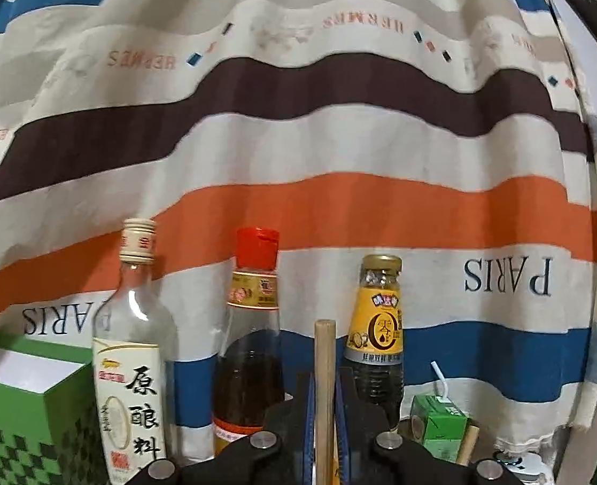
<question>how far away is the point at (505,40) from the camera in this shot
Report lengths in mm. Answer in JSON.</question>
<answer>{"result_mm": 265}</answer>
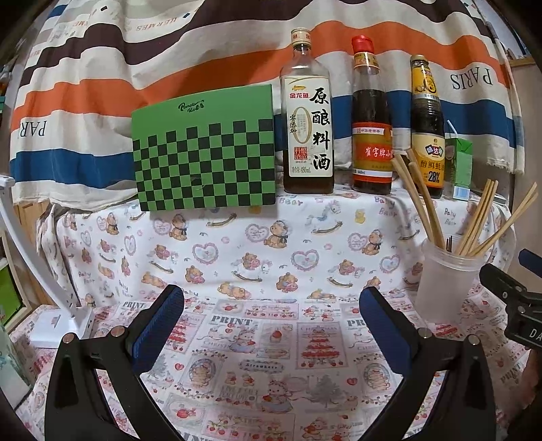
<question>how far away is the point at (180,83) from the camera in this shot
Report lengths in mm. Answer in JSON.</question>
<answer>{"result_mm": 242}</answer>
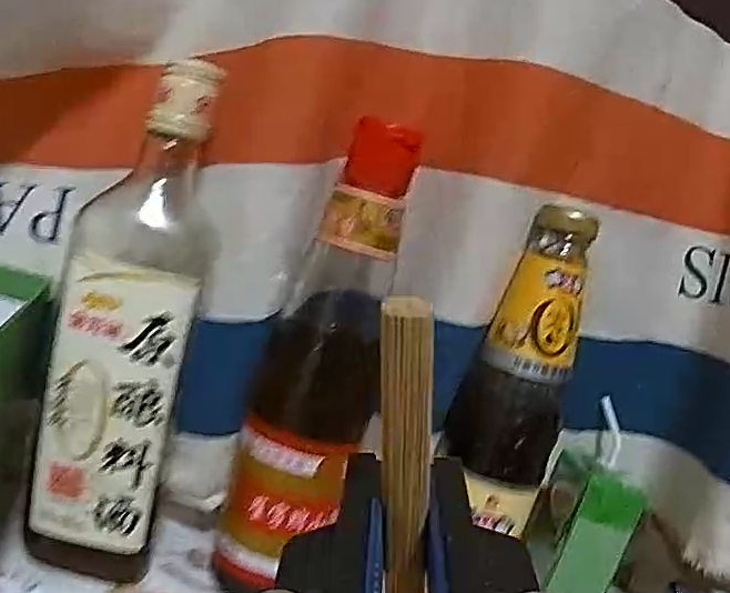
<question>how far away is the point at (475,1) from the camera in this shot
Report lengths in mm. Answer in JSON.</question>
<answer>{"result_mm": 349}</answer>
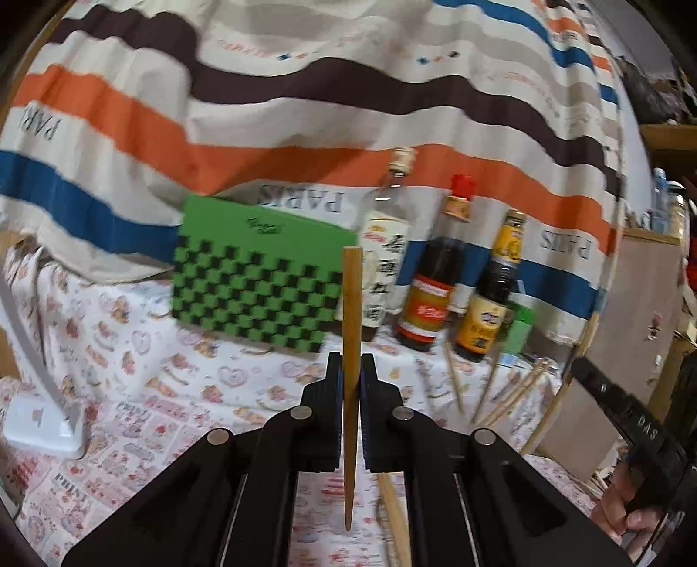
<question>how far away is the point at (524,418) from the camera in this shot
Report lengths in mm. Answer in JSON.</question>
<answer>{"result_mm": 441}</answer>
